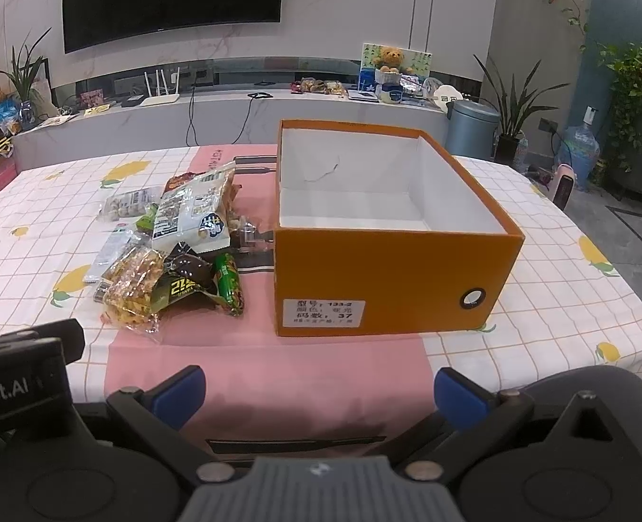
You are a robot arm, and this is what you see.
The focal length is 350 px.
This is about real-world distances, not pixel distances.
Tell me how far it is between pixel (134, 338) and pixel (392, 103). Answer: Just about 168.3 centimeters.
does pixel (521, 323) sit further than 24 centimeters away from the lens Answer: yep
Give me the depth of pixel (134, 338). Answer: Roughly 30.0 centimeters.
What's the camera depth reading for pixel (115, 323)? Answer: Depth: 31.4 centimeters.
farther from camera: pixel (141, 38) or pixel (607, 322)? Answer: Probably pixel (141, 38).
Where along the depth axis is pixel (392, 103), counting from the camera? Answer: Looks like 164.2 centimeters.
Judge whether pixel (506, 363) lies more than 10 centimeters away from the camera. Answer: yep
How far is pixel (607, 322) from pixel (521, 323)? Answer: roughly 15.8 centimeters
